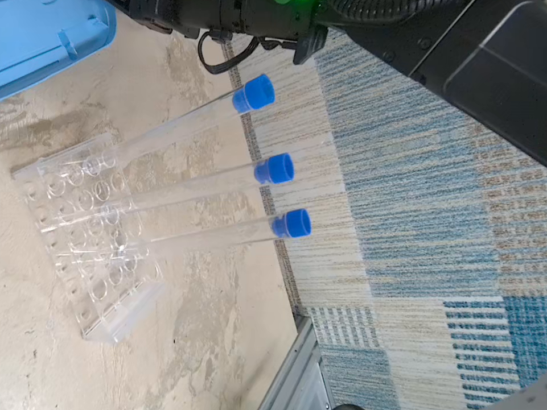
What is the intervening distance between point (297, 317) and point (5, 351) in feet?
1.76

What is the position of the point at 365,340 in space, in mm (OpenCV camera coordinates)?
(131, 199, 678)

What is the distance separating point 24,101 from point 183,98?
21.9 centimetres

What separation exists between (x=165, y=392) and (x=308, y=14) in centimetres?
31.5

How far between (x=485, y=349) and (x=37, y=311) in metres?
0.58

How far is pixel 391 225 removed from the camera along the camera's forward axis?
24.13 inches

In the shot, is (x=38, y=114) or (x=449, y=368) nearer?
(x=38, y=114)

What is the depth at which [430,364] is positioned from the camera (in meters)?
0.65

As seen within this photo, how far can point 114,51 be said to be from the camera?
0.35m

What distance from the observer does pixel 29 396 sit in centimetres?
21.8

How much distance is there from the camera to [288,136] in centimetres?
62.6

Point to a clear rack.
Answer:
(91,261)

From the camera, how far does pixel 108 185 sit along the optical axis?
31.2 centimetres

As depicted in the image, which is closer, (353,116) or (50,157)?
(50,157)

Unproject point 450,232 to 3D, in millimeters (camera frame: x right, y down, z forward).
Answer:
(209, 33, 592)

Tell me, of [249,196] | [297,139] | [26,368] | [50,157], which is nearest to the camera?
[26,368]

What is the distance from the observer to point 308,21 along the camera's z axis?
28.7cm

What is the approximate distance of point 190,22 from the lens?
1.004 ft
